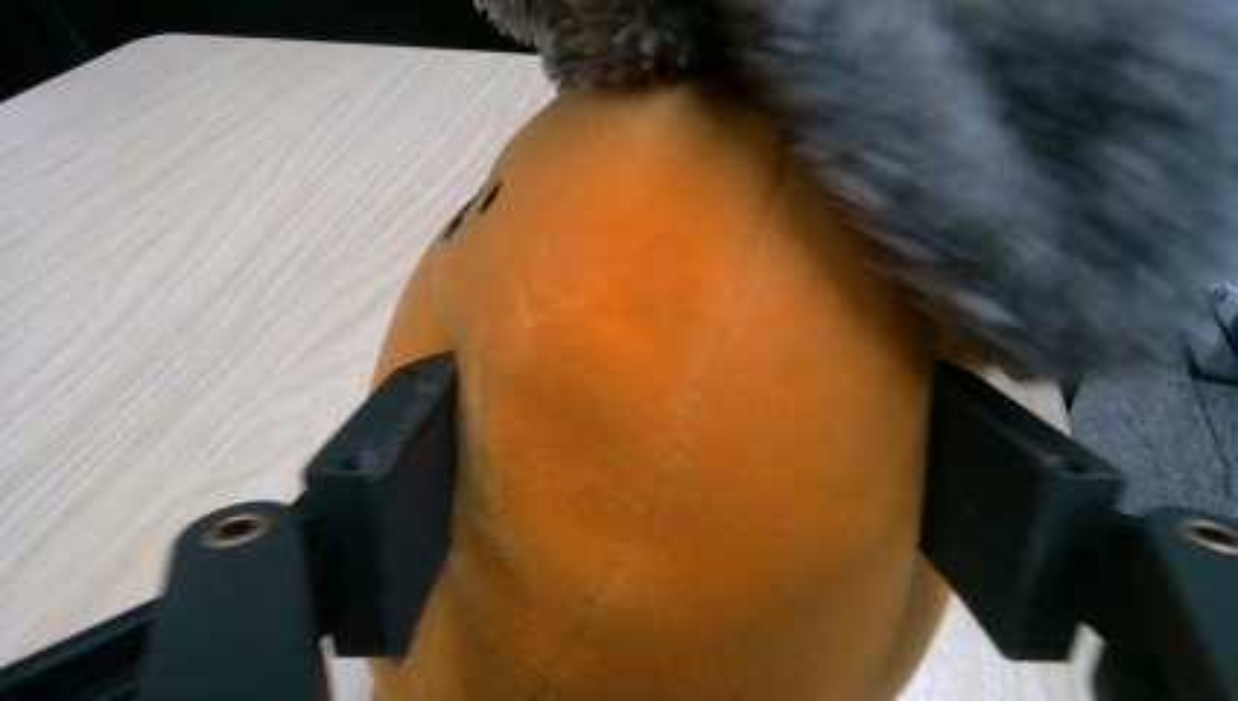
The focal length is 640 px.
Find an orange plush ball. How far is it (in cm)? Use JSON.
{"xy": [655, 299], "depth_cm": 7.2}
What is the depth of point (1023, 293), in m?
0.08
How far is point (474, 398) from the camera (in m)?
0.08
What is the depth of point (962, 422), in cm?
7.9
